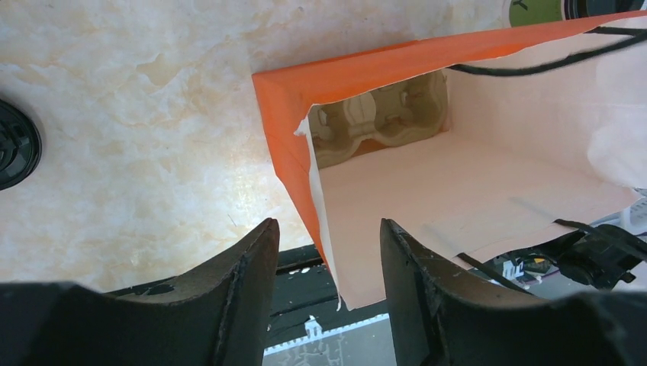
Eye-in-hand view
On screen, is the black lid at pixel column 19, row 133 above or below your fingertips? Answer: In the picture, the black lid at pixel column 19, row 133 is above the fingertips.
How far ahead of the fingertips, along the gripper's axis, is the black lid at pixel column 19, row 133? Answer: Estimated 15.5 cm.
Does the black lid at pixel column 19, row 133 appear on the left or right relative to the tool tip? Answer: Easy: left.
